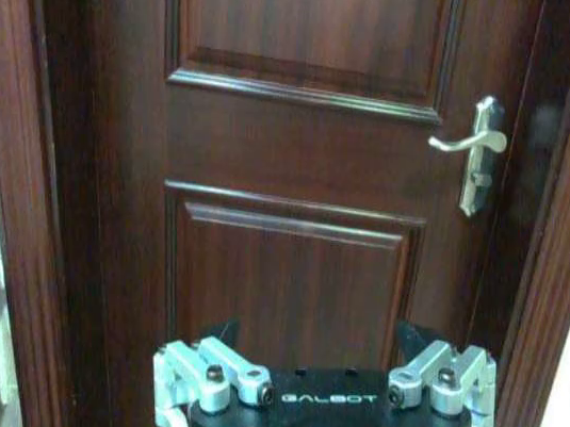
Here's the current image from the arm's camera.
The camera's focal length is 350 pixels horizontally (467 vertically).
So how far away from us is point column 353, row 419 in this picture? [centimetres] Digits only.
11.9
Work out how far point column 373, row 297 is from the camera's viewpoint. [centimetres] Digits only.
61.6
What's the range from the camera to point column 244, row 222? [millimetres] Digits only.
596
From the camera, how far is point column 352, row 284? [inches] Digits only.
24.1
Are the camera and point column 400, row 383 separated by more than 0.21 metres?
No.
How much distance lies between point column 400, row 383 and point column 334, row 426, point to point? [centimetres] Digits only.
2.7
